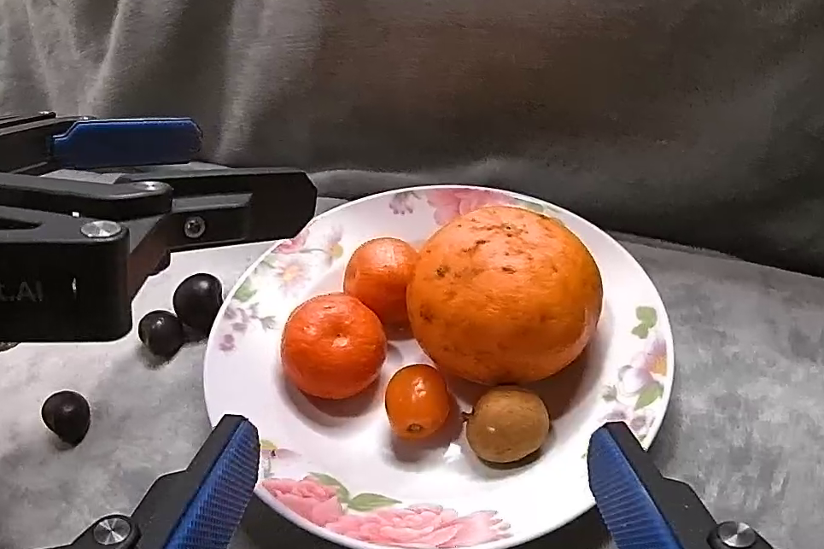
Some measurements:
Operator: width check, the brown longan seen at (508, 423) vs 4.2 centimetres: is it wider
True or false?
Robot: false
Operator: closest to cam between the floral white plate seen at (630, 279) and the brown longan seen at (508, 423)? Answer in a sentence.
Robot: In this photo, of the floral white plate seen at (630, 279) and the brown longan seen at (508, 423), the one closer to the camera is the brown longan.
Operator: Range to the kumquat seen at (417, 402)? In cm, please. Answer in a sentence.
Robot: The range from the camera to the kumquat seen at (417, 402) is 18.0 centimetres.
Operator: how far is the kumquat seen at (417, 402) from the floral white plate seen at (630, 279) in real life
In cm, please. Answer in a sentence.
Robot: The Euclidean distance from the floral white plate seen at (630, 279) to the kumquat seen at (417, 402) measures 10.0 centimetres.
